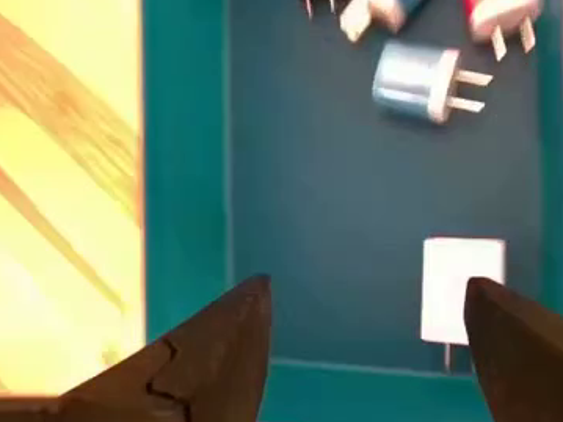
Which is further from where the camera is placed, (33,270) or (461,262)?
(33,270)

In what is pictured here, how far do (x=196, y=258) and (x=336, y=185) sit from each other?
0.275 feet

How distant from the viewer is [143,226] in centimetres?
24.4

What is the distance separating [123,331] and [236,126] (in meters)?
0.152

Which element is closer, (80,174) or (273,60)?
(273,60)

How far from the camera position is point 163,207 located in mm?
255

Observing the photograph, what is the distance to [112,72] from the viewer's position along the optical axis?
1.112ft

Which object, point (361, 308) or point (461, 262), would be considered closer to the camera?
point (461, 262)

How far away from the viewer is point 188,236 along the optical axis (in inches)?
10.67

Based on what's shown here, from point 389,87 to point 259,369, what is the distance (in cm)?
17.0

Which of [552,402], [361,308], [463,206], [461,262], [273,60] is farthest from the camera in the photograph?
[273,60]

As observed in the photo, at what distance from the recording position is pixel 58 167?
1.177ft

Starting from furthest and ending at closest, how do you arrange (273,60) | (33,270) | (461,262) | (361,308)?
1. (33,270)
2. (273,60)
3. (361,308)
4. (461,262)

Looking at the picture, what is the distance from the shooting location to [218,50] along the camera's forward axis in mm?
295

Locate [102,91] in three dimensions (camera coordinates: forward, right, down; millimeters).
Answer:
(342, -116, -78)

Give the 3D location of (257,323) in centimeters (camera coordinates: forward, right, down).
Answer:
(9.0, -0.4, 2.0)

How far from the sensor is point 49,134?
14.25 inches

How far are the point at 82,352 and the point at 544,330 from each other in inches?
13.16

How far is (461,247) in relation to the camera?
0.732ft

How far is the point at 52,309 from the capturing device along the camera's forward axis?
362 millimetres

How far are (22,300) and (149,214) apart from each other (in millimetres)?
186

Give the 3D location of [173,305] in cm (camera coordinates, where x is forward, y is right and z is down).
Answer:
(25.8, -5.3, 4.7)

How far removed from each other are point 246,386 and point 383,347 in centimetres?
19.1
